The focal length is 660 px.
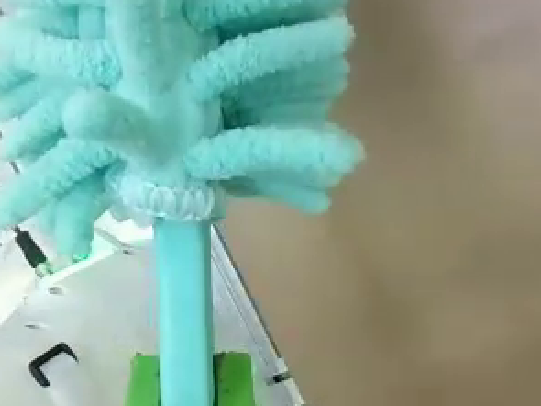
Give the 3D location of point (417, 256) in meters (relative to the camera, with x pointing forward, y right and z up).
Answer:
(0.295, 0.067, -0.024)

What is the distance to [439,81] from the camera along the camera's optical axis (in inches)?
10.83

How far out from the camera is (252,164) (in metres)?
0.10

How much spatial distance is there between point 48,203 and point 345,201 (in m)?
0.20

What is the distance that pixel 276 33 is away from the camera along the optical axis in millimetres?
101

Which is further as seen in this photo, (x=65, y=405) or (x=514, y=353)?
(x=65, y=405)

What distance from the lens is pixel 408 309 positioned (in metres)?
0.30

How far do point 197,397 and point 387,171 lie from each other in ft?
0.63

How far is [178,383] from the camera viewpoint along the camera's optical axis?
0.12 metres

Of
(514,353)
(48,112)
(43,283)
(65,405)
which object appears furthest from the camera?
(43,283)

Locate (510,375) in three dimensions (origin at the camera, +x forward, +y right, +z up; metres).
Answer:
(0.289, 0.113, -0.078)

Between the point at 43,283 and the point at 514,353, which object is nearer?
the point at 514,353

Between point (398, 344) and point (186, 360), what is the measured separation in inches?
8.19

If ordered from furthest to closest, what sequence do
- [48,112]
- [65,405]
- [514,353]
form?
[65,405] → [514,353] → [48,112]

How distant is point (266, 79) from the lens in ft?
0.35

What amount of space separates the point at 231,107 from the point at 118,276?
1.260ft

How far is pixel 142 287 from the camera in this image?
46.5 centimetres

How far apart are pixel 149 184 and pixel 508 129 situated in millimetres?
207

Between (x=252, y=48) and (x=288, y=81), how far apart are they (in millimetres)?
10

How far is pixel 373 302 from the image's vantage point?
30.7 centimetres

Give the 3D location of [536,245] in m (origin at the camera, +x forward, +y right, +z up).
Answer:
(0.274, 0.116, -0.017)

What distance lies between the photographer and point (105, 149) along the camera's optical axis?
0.10m
